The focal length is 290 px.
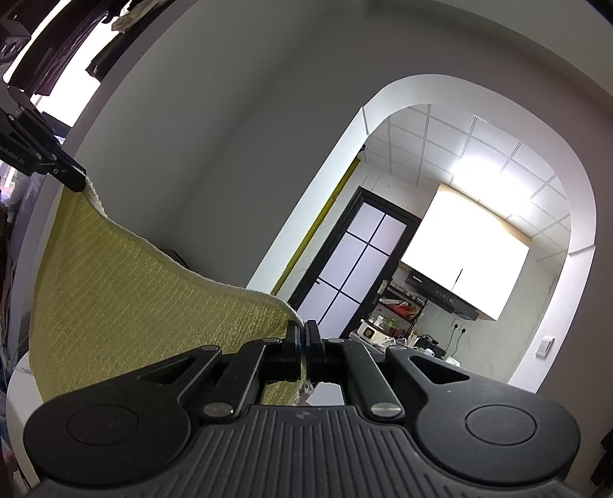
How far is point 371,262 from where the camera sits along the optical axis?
2.687m

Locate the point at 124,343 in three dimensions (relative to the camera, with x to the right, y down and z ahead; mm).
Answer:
(-121, 56, 158)

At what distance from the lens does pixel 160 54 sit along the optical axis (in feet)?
2.214

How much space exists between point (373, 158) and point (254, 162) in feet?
5.944

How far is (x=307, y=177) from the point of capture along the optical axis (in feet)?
3.481

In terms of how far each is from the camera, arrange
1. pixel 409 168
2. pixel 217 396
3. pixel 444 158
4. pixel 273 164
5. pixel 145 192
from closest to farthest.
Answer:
pixel 217 396
pixel 145 192
pixel 273 164
pixel 444 158
pixel 409 168

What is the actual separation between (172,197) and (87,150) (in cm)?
46.1

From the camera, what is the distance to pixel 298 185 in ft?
3.507

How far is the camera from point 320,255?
9.173ft

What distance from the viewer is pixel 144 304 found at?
0.167 metres

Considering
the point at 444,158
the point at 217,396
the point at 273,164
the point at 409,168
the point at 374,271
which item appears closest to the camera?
the point at 217,396

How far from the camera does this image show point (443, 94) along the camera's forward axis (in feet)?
3.565

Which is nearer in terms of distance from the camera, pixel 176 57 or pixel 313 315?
pixel 176 57

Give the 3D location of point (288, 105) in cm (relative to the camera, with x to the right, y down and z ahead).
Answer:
(-7.1, -68.2, 113.3)

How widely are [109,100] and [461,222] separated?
2.407 m

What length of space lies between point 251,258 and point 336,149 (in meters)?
0.551

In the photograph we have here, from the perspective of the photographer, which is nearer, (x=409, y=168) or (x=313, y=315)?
(x=409, y=168)

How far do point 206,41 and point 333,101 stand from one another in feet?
1.932

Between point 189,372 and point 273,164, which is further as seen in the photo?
point 273,164

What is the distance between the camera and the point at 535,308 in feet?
6.731

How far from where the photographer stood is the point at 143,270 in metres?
0.177

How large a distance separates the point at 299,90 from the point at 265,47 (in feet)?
0.878

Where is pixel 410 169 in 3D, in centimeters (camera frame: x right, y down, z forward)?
(96.7, -81.2, 236.5)
